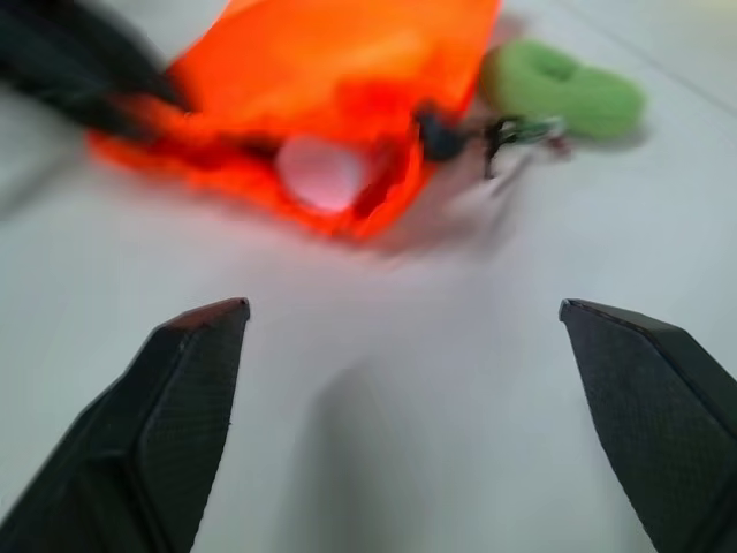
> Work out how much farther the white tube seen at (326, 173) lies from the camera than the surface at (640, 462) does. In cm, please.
about 7.8 cm
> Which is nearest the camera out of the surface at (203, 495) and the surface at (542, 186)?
the surface at (203, 495)
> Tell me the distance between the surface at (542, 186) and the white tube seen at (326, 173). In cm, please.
about 9.3 cm
